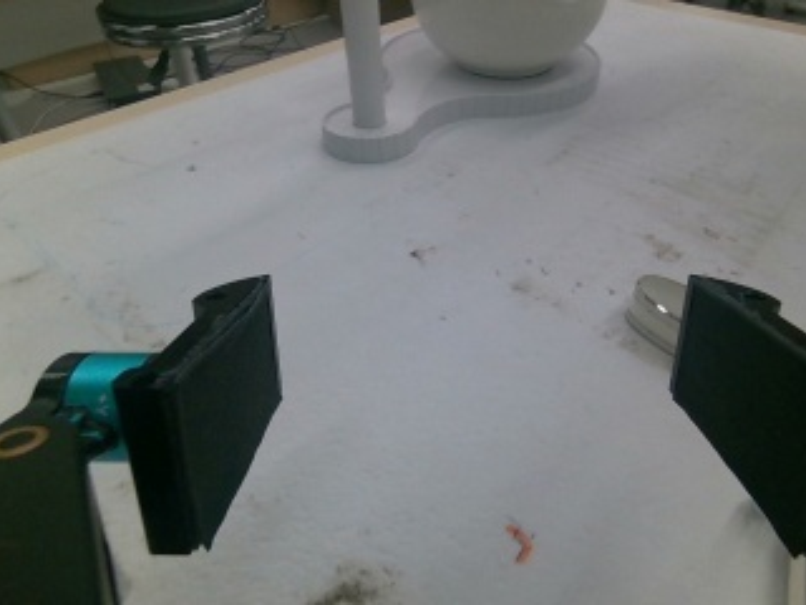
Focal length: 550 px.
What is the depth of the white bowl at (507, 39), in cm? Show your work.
True size: about 10.4 cm
Opposite edges: (429, 39), (585, 39)
Apparent size = 585 - 429 = 156 px
Distance from the camera = focal length * true size / apparent size = 550 * 10.4 / 156 = 36.7 cm
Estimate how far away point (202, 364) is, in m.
0.075
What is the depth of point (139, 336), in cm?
21.7
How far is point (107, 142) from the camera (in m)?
0.342
